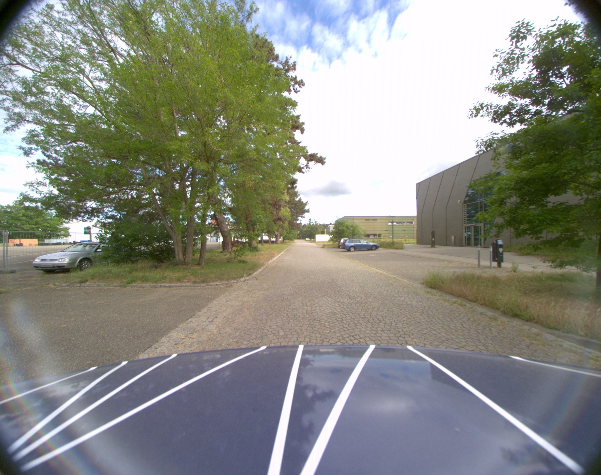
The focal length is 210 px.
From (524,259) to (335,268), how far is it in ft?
38.7

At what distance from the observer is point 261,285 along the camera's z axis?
7.87 meters

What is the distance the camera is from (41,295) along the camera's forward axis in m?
6.69

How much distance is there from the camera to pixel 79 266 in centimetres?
992

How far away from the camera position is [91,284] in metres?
7.43

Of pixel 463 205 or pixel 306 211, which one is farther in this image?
pixel 306 211

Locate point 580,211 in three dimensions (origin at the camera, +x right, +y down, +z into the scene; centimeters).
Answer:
(629, -64, 475)

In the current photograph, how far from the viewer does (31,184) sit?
7.18 m

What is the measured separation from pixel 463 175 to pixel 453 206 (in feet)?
12.1

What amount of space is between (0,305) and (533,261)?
867 inches

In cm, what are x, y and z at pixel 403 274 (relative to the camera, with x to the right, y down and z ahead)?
(480, 163, 999)

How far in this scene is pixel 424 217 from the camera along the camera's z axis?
106ft

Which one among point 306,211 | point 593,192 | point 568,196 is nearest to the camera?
point 593,192

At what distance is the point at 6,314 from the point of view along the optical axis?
4.88 meters

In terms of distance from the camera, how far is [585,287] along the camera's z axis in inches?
243

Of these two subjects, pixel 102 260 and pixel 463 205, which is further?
pixel 463 205

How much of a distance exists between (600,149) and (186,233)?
12468 millimetres

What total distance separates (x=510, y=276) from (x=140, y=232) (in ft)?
51.0

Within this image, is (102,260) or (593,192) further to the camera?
(102,260)

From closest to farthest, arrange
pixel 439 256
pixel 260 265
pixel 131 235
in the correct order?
pixel 131 235, pixel 260 265, pixel 439 256

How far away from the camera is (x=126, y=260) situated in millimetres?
9857

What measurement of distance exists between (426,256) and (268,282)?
14181 mm

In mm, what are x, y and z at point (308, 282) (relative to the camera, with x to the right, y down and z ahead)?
(245, 1622, 7993)
